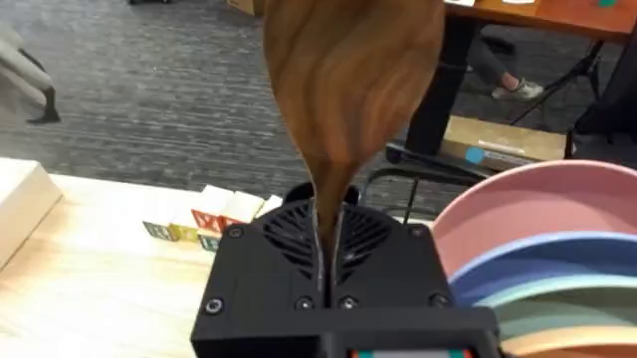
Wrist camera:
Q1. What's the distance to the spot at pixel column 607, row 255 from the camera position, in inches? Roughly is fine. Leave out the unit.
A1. 8

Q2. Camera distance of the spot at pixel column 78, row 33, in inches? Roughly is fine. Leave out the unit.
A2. 101

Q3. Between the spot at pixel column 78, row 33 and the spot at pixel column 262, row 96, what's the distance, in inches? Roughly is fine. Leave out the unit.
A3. 61

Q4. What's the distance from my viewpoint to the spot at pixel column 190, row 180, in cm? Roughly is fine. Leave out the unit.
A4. 164

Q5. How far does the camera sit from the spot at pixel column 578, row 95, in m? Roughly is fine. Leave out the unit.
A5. 2.18

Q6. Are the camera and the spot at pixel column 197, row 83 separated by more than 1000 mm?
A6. Yep.

